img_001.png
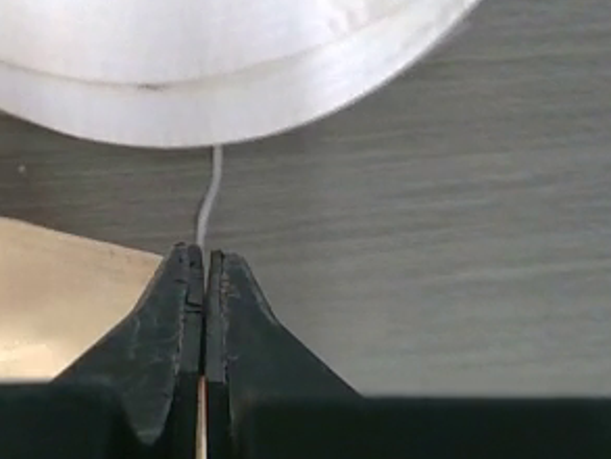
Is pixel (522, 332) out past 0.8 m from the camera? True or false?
false
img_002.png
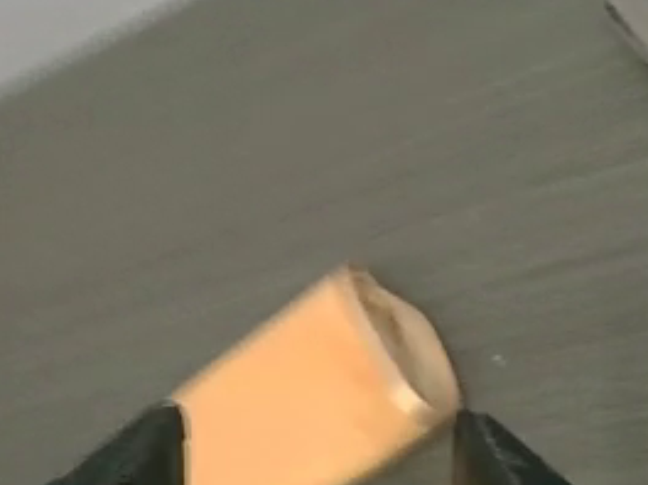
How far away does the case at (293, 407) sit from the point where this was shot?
0.373 m
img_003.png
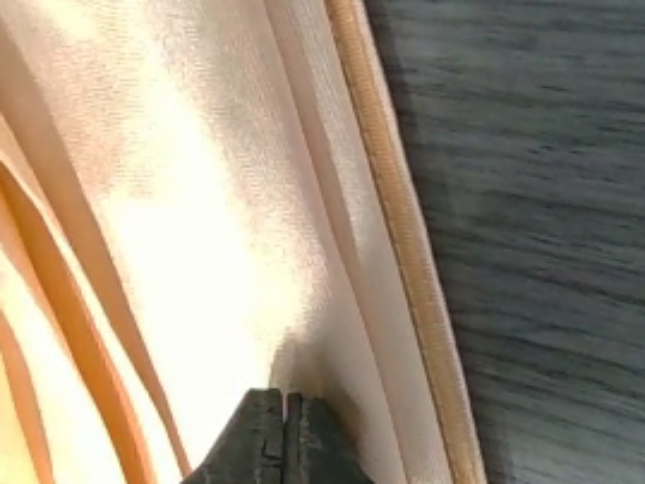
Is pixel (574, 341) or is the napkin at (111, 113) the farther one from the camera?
the napkin at (111, 113)
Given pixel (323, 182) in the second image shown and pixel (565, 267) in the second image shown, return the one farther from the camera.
pixel (323, 182) in the second image shown
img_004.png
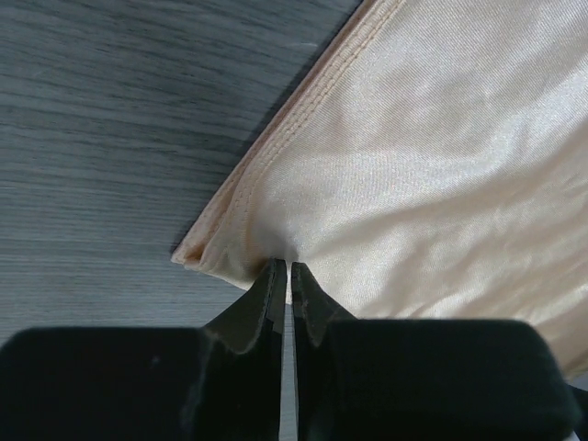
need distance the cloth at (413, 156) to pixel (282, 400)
0.188 m
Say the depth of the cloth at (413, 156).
0.135 m
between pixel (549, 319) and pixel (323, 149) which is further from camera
pixel (549, 319)
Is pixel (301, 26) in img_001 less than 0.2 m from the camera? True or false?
false
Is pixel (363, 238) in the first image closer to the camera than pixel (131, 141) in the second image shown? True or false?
true
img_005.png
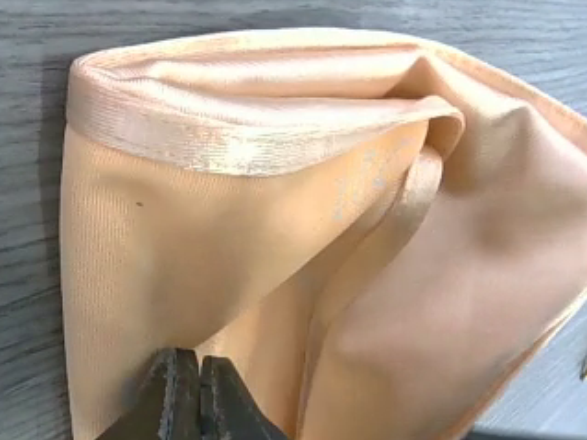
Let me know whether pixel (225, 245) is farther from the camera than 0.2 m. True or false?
false
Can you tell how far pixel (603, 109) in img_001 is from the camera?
0.387 m
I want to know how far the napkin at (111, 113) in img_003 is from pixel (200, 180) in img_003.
0.018 m
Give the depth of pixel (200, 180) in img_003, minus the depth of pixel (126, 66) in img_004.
0.047 m
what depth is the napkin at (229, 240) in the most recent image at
0.131 m
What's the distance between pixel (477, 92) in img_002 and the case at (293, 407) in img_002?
0.156 m
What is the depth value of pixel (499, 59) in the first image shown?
0.378 m
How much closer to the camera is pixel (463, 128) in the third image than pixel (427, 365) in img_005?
0.044 m
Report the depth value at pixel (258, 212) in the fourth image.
0.131 m
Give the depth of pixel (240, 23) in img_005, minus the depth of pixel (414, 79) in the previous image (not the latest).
0.031 m
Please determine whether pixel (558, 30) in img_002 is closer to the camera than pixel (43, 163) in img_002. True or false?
true
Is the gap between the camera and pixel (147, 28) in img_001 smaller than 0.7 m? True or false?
true
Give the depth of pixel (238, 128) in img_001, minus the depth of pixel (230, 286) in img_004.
0.189 m
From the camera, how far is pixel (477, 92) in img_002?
0.415 m
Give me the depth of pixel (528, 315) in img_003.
0.119 m
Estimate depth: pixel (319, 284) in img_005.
0.166 m
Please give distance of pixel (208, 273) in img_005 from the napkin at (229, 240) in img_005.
0.008 m
